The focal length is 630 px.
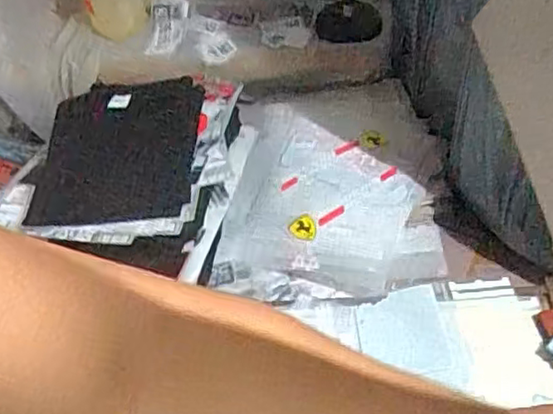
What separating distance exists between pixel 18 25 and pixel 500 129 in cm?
78.6

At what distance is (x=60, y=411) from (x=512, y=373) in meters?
0.485

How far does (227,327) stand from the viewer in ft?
1.066

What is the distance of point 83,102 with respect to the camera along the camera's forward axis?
2.929ft

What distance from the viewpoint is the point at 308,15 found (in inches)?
44.23

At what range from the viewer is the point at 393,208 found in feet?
2.820

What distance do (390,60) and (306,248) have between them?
13.66 inches

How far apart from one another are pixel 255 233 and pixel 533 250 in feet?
1.245

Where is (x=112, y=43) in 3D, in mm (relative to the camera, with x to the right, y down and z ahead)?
(-275, -277, 1082)

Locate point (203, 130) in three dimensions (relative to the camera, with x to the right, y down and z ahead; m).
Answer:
(-0.097, -0.104, 0.859)

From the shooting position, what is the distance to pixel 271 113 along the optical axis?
42.53 inches

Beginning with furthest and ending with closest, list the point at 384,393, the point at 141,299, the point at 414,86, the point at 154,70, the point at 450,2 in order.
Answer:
1. the point at 154,70
2. the point at 414,86
3. the point at 450,2
4. the point at 384,393
5. the point at 141,299

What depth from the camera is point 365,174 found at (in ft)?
2.951

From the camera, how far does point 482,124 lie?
2.554ft

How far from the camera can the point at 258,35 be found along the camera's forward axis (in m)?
1.046

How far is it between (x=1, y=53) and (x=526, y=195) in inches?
33.56

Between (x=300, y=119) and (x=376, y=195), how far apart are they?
0.232 metres

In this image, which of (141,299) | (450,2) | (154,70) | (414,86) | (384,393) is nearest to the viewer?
(141,299)

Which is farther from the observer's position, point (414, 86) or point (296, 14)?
point (296, 14)

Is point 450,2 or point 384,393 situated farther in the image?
point 450,2

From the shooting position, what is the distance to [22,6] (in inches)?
41.66

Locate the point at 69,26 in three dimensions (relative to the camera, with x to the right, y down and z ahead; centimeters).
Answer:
(-34.0, -30.0, 106.5)

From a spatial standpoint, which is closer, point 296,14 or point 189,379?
point 189,379
